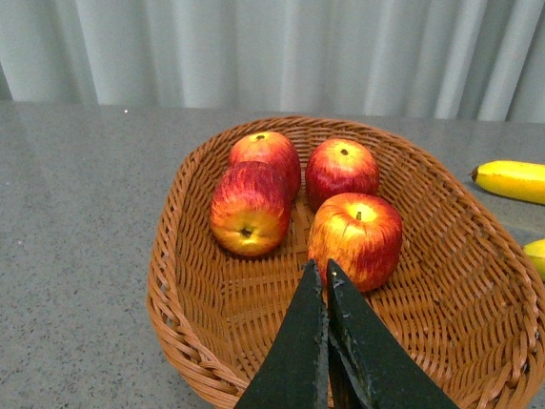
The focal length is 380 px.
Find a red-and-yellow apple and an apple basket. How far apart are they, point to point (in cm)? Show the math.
Red-and-yellow apple: at (357, 227), depth: about 25.3 cm
Apple basket: at (463, 301), depth: about 25.9 cm
Difference across the image: about 9.1 cm
Depth difference = 25.9 - 25.3 = 0.6 cm
Total distance = sqrt(difference across the image^2 + depth difference^2) = sqrt(9.1^2 + 0.6^2) = 9.1 cm
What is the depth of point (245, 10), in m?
0.58
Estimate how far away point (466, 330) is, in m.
0.24
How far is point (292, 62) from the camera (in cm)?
59.9
